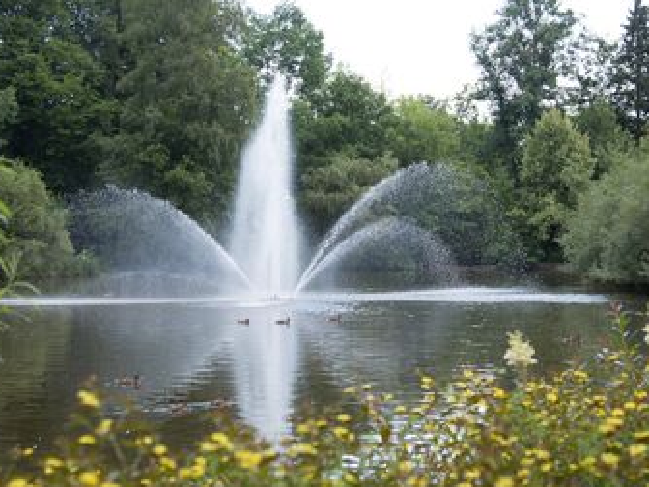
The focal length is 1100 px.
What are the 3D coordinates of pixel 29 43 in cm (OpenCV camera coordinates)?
(-1428, -970, 5259)

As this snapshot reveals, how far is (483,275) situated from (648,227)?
1526cm

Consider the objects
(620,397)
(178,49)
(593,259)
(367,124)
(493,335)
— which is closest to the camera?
(620,397)

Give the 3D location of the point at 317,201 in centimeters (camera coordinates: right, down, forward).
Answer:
(-32, -194, 5119)

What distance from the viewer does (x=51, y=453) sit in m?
8.70

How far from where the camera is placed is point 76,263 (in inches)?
1603

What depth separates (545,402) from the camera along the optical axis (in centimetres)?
610

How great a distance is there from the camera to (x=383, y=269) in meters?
53.0

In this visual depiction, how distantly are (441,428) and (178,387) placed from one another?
7.53 m

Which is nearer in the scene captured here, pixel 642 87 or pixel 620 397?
pixel 620 397

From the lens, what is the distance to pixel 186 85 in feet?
152

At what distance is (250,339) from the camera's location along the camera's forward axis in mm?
19001

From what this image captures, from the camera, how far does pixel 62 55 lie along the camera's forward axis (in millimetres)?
52080

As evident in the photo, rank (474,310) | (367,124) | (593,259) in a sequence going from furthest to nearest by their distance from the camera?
(367,124)
(593,259)
(474,310)

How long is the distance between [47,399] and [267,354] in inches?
200

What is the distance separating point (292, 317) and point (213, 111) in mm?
25084

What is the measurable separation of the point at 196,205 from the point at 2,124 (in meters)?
8.87

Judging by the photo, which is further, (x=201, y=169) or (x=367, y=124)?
(x=367, y=124)

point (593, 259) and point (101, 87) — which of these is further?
point (101, 87)

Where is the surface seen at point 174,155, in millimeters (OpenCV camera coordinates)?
(-6501, -3817, 47427)

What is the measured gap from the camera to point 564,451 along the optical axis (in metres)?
5.11

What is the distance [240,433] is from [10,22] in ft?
170

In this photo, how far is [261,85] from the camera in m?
57.9
